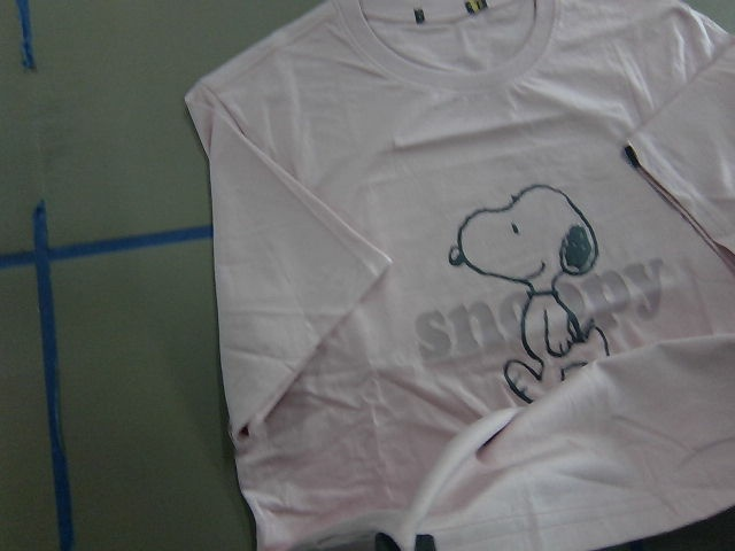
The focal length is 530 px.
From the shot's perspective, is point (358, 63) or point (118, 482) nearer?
point (118, 482)

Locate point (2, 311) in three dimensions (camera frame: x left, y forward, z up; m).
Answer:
(0.265, 0.386, -0.024)

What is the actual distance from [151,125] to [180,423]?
0.229 meters

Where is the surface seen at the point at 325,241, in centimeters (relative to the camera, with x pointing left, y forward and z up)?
(3.3, 41.5, 2.9)

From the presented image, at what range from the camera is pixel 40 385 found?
14.97 inches

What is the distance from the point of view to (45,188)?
1.322 ft

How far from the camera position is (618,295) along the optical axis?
16.90 inches

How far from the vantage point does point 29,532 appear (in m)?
0.364

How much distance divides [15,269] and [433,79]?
356 millimetres

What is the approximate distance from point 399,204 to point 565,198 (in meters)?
0.139

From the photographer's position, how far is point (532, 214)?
1.426 ft

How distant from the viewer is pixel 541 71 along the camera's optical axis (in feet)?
1.498

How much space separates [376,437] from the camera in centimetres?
39.4

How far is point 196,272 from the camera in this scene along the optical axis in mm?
403

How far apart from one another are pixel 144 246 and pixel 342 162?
16.6 cm

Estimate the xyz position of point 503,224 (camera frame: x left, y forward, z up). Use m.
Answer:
(-0.109, 0.431, 0.044)

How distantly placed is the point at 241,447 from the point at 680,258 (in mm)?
378

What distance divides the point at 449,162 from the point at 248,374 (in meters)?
0.231

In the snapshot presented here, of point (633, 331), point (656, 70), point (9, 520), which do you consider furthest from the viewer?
point (656, 70)

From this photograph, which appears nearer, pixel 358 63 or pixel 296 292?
pixel 296 292

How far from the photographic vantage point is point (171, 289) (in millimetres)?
400

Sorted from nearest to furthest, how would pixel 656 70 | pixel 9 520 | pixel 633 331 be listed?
1. pixel 9 520
2. pixel 633 331
3. pixel 656 70

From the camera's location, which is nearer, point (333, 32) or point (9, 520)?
point (9, 520)
